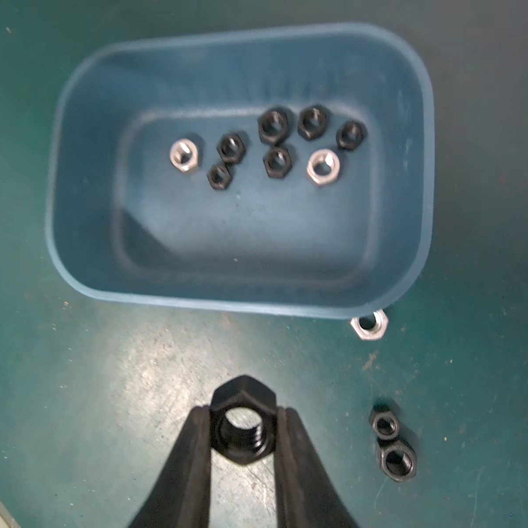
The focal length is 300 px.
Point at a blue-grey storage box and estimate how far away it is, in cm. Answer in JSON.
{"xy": [287, 246], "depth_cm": 24.1}
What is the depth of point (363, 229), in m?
0.233
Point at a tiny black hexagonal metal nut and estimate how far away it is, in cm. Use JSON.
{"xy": [313, 114], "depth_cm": 23.9}
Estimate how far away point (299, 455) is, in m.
0.072
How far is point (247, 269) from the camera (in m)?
0.245
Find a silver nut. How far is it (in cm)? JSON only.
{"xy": [369, 334], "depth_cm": 21.9}
